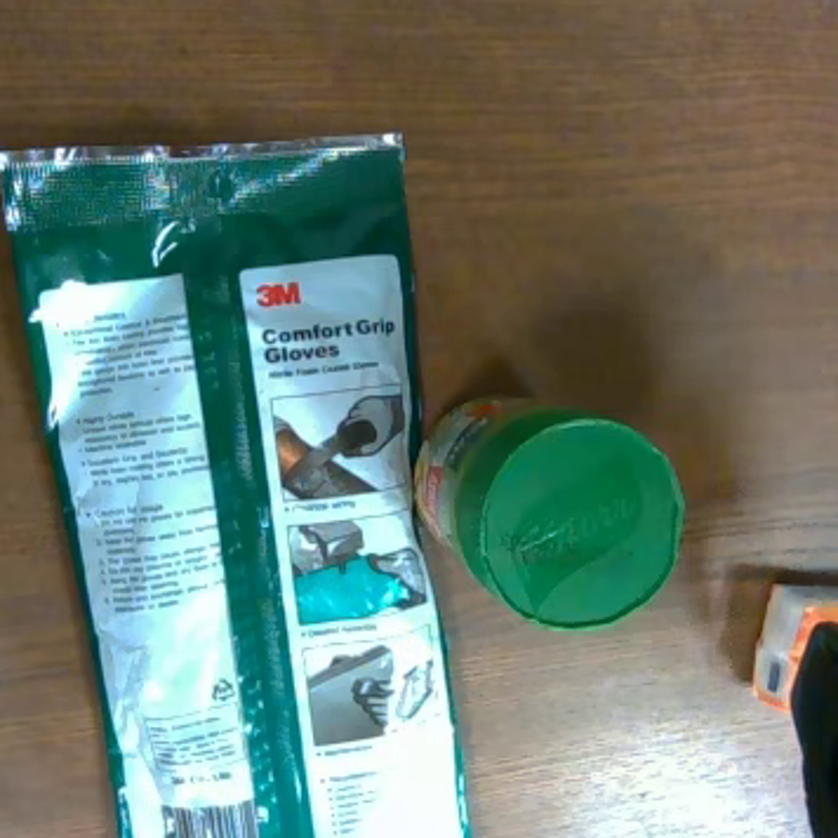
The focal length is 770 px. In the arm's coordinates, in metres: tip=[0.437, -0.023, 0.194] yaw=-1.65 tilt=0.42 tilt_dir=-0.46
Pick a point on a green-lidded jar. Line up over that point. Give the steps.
Green-lidded jar: at (549, 495)
Going straight down, the gripper lands at: (284, 472)
Error right in the picture ≈ 0.074 m
Error up in the picture ≈ 0.002 m
Picture right, in the arm's axes = (cos(yaw), sin(yaw)) = (cos(-1.65), sin(-1.65)) = (-0.079, -0.997)
Picture up, in the arm's axes = (-sin(yaw), cos(yaw)) = (0.997, -0.079)
Move = error right × picture right + error up × picture up = 0.074 × (-0.079, -0.997) + 0.002 × (0.997, -0.079) = (-0.004, -0.074) m
Target = tip + move = (0.437, -0.023) + (-0.004, -0.074) = (0.433, -0.097) m
Length of the move = √((-0.004)² + (-0.074)²) = 0.074 m
Lined up before the move (within 0.02 m)? 0.074 ≥ 0.02, so no
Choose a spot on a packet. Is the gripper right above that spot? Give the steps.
Packet: at (215, 257)
Going straight down, the gripper lands at: (284, 472)
Error right in the picture ≈ -0.024 m
Error up in the picture ≈ 0.077 m
Picture right, in the arm's axes = (cos(yaw), sin(yaw)) = (cos(-1.65), sin(-1.65)) = (-0.079, -0.997)
Picture up, in the arm's axes = (-sin(yaw), cos(yaw)) = (0.997, -0.079)
Move = error right × picture right + error up × picture up = -0.024 × (-0.079, -0.997) + 0.077 × (0.997, -0.079) = (0.079, 0.018) m
Target = tip + move = (0.437, -0.023) + (0.079, 0.018) = (0.516, -0.005) m
Length of the move = √(0.079² + 0.018²) = 0.081 m
Lined up (within 0.02 m)? 0.081 ≥ 0.02, so no
